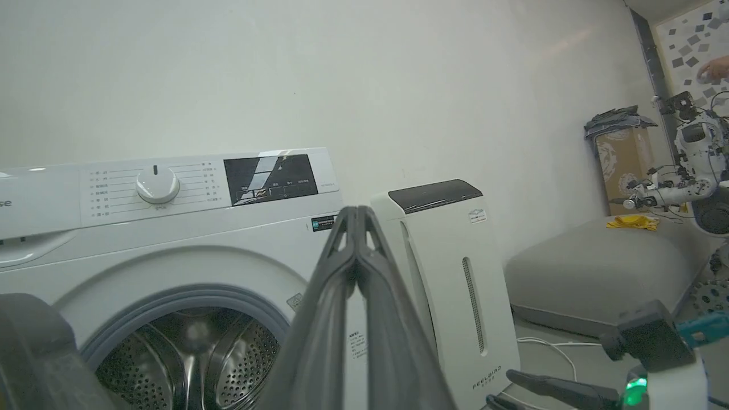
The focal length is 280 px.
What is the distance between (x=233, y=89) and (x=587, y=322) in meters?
1.56

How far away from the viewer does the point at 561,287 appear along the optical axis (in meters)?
1.17

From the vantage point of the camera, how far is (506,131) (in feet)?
4.54

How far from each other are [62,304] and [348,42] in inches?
42.12

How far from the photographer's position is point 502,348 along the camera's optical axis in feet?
3.04

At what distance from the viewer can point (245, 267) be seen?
1.505 ft

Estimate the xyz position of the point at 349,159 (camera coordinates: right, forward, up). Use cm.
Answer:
(-4.0, 99.0, 13.2)

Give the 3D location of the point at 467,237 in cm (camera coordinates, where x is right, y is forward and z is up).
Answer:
(34.4, 90.2, -13.3)

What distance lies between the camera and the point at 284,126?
91.4 centimetres

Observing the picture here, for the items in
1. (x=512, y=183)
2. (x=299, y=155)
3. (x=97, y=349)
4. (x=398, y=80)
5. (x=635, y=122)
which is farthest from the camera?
(x=635, y=122)

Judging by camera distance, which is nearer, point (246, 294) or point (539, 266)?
point (246, 294)

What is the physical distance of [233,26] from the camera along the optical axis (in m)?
0.87

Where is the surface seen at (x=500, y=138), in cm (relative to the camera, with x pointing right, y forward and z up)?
(68.8, 135.9, 29.0)

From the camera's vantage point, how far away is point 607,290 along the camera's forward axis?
1.02 metres

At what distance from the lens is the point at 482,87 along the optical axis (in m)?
1.35

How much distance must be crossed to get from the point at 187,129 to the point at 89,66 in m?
0.28

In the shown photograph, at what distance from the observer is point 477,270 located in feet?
2.97

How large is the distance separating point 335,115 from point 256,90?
0.28 meters

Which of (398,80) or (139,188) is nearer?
(139,188)

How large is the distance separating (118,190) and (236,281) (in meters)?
0.22

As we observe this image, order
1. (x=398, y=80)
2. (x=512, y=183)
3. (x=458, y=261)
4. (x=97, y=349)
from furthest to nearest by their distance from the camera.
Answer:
(x=512, y=183) > (x=398, y=80) > (x=458, y=261) > (x=97, y=349)

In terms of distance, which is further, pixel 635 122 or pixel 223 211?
pixel 635 122

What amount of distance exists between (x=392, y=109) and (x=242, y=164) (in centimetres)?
75.2
